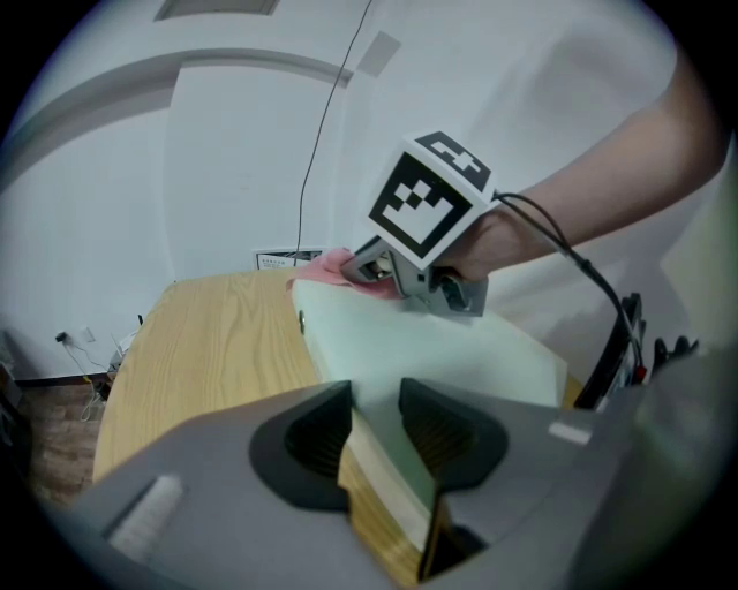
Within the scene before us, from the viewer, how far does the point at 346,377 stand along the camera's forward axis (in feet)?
0.37

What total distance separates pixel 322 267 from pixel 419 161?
0.653 feet

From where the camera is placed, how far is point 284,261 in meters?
0.66

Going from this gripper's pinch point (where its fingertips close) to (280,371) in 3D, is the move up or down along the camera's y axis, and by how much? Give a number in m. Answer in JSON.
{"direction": "down", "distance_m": 0.031}

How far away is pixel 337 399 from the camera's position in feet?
0.27

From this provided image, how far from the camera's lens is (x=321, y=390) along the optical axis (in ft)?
0.28

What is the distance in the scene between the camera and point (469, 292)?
0.17 meters

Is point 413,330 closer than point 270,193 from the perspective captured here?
Yes

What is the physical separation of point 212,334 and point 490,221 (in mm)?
336

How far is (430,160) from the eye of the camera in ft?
0.26

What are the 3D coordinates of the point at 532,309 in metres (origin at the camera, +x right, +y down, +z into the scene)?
(0.296, 0.027, 0.256)

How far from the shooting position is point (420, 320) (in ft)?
0.52

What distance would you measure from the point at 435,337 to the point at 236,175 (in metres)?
0.77

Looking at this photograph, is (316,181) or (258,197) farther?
(316,181)

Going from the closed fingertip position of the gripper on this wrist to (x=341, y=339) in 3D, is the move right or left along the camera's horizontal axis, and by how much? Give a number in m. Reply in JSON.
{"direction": "left", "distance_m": 0.032}

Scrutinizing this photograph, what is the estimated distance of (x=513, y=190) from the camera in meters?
0.25

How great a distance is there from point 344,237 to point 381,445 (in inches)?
31.18

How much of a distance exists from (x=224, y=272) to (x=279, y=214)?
1.093 feet

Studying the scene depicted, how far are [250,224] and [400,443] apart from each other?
2.539 feet

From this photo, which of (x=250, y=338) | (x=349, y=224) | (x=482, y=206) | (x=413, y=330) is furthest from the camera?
(x=349, y=224)

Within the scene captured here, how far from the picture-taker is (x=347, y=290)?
22.8cm

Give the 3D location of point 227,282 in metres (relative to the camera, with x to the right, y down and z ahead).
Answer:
(-0.299, -0.025, 0.300)

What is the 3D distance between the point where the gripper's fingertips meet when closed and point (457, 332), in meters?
0.08

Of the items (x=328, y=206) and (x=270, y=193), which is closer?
(x=270, y=193)

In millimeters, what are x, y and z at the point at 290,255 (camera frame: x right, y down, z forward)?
(-357, -174, 705)

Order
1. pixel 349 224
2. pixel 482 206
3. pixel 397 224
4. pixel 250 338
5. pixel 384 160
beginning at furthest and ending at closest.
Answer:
pixel 349 224
pixel 384 160
pixel 250 338
pixel 397 224
pixel 482 206

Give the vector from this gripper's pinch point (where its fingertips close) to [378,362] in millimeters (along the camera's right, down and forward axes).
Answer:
(-3, -4, 12)
